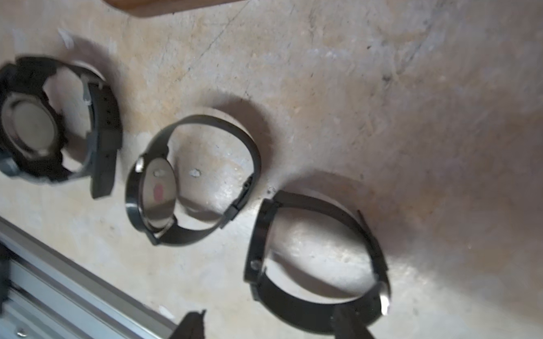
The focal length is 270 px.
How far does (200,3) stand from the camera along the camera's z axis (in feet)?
0.482

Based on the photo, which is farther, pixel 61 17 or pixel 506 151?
pixel 61 17

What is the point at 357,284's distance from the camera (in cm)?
14.8

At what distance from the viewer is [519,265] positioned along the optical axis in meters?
0.124

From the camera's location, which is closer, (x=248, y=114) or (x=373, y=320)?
(x=373, y=320)

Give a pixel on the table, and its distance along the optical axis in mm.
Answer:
[465,106], 122 mm

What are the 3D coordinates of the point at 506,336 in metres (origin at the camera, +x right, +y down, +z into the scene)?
(0.111, 0.074, 0.130)

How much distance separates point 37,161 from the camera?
0.168 m

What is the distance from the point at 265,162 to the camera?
0.506ft

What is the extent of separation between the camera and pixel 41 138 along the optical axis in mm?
174

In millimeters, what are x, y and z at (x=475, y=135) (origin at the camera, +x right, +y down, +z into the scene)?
(89, -14, 123)

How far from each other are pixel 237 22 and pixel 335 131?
75mm

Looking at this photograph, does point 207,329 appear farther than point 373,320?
Yes

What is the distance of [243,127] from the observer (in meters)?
0.155

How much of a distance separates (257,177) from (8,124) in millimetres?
148

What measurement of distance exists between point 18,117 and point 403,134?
0.217 m

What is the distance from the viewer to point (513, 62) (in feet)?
0.378

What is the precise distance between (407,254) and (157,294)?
167 mm
